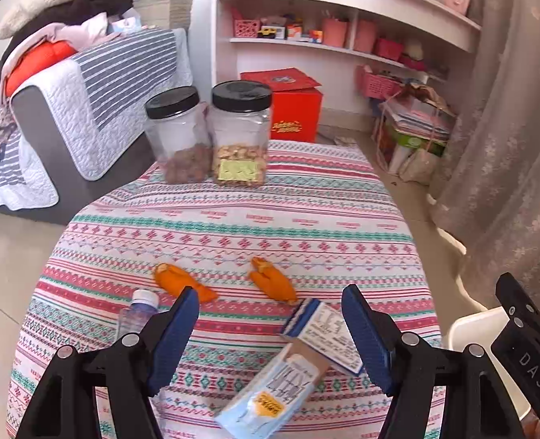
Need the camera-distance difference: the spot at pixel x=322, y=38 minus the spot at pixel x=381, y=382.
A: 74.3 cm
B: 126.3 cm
A
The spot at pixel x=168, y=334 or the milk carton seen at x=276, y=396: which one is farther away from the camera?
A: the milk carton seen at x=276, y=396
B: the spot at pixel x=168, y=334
A
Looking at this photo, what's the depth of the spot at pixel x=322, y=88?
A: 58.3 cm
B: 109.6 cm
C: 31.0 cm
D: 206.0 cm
B
